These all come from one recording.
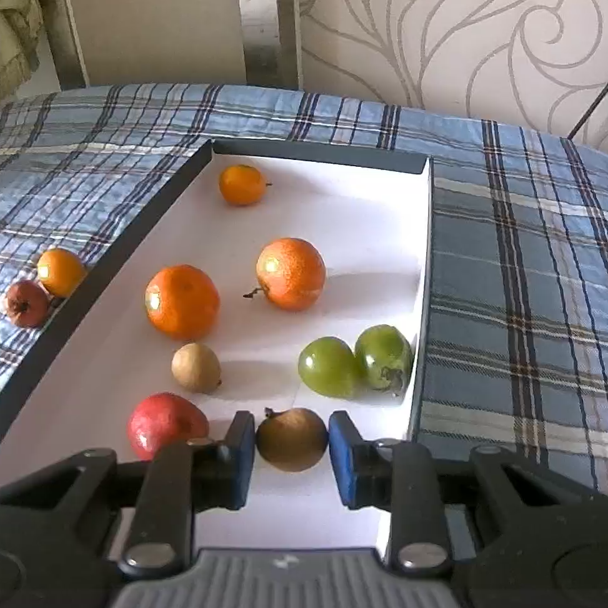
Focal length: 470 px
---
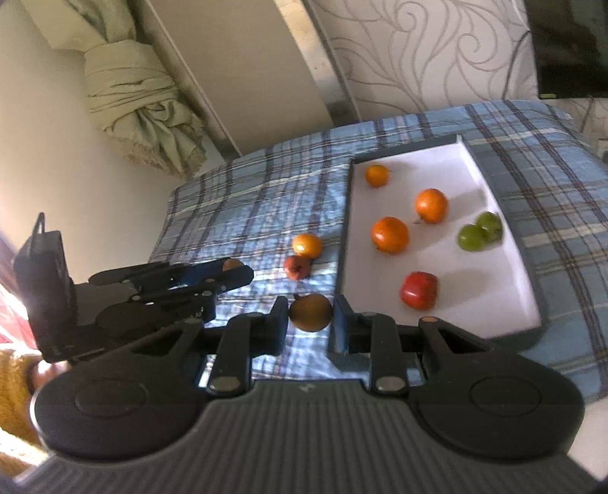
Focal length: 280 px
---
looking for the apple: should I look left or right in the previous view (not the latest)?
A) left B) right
A

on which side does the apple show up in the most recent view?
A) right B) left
A

